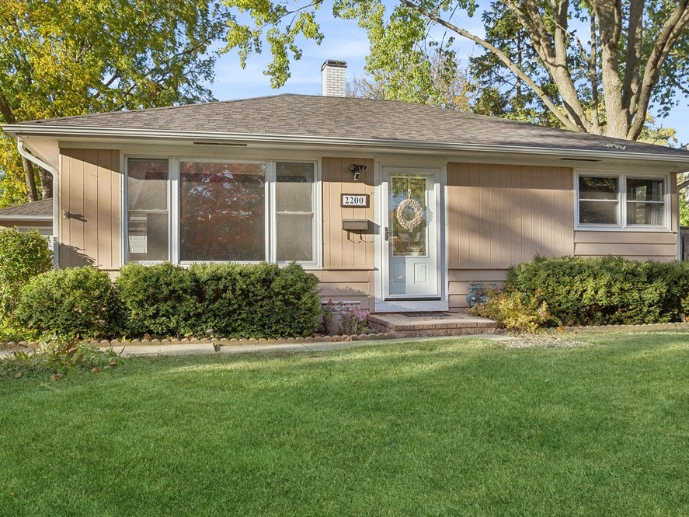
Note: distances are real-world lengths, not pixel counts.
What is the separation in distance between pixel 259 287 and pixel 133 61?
1491cm

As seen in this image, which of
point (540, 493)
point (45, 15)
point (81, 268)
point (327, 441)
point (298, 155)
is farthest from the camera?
point (45, 15)

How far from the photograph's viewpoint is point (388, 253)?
954cm

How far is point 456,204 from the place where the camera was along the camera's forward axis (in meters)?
9.87

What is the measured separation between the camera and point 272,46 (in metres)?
17.2

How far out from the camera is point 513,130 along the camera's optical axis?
11.2m

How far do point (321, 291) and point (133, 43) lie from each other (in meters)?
14.3

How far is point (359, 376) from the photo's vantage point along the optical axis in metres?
5.02

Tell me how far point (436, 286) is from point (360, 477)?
700 cm

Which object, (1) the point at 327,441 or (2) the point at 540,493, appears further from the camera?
(1) the point at 327,441

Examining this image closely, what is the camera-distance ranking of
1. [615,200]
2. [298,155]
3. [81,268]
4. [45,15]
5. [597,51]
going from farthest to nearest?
[597,51] → [45,15] → [615,200] → [298,155] → [81,268]

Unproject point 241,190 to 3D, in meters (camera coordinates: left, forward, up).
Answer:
(1.58, 9.04, 1.03)

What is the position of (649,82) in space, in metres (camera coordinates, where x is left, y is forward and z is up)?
(-7.68, 15.49, 4.46)

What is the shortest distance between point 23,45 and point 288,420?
16685mm

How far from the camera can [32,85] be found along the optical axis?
55.4 ft

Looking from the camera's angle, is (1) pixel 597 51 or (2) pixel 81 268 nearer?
(2) pixel 81 268

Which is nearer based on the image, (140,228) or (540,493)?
(540,493)

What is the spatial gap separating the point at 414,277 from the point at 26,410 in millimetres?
6717

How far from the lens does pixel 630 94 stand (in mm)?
15907

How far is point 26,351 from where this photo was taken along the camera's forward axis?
613cm

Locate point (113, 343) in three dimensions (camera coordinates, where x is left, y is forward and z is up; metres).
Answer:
(2.85, 7.22, -1.04)

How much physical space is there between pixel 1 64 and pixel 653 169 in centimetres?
1679

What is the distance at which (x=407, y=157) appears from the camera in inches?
379
